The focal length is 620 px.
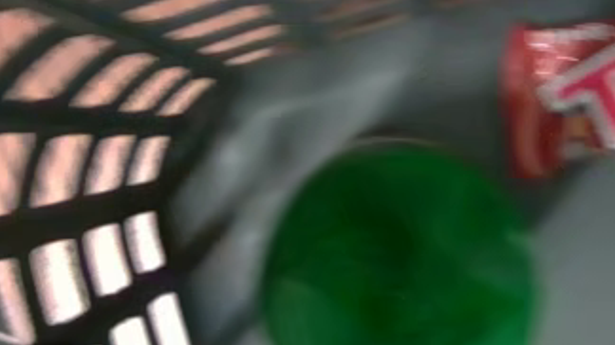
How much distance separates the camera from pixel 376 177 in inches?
5.36

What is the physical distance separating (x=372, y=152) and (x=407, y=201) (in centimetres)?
1.3

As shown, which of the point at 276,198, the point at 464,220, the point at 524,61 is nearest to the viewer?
the point at 464,220

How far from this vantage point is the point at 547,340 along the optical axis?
0.707ft

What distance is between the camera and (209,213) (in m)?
0.23

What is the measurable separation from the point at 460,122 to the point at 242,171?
8.0cm

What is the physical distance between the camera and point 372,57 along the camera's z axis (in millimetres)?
216

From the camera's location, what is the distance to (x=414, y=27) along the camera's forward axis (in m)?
0.21

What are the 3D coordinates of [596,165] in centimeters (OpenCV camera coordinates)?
(10.1, -0.2, 20.9)

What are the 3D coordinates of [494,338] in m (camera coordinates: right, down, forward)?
(0.042, 0.037, 0.135)

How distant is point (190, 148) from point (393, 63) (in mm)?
79

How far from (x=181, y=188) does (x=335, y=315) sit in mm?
105

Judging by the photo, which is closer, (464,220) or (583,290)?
(464,220)

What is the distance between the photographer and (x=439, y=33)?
0.695ft

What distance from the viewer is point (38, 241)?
0.16 meters

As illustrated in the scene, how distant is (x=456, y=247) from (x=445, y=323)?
17 mm

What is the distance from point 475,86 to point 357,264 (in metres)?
0.10

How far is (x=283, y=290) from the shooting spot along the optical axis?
0.14 metres

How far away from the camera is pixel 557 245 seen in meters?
0.21

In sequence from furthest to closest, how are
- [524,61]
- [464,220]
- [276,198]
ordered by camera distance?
[276,198] → [524,61] → [464,220]

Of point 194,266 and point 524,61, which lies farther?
point 194,266

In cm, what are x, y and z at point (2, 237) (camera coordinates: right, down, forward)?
(-6.9, 1.5, 14.5)

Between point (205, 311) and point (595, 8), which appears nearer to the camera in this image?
point (595, 8)
